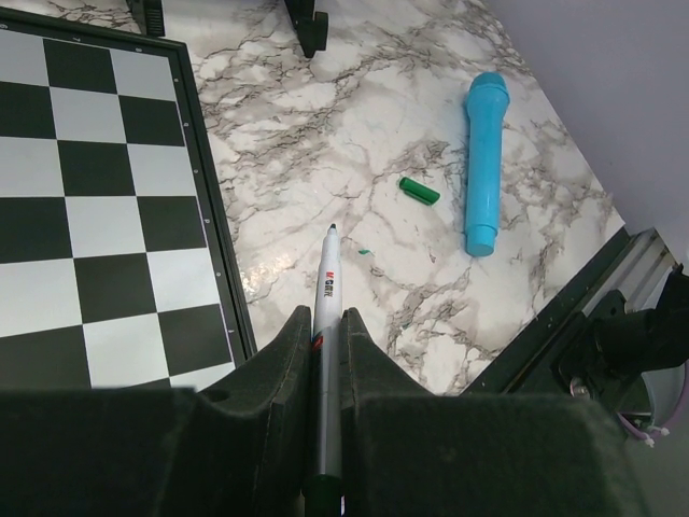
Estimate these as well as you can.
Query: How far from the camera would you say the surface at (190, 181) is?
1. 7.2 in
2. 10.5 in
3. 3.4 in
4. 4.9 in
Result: 2.
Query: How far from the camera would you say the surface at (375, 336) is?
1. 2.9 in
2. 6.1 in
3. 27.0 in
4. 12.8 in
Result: 4.
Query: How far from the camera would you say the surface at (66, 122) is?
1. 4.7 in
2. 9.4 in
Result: 2.
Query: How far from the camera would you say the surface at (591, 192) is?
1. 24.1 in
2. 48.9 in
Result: 1.
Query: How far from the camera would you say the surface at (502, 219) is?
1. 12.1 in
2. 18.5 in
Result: 2.
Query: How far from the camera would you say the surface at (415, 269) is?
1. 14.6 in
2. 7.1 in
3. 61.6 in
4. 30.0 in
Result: 1.
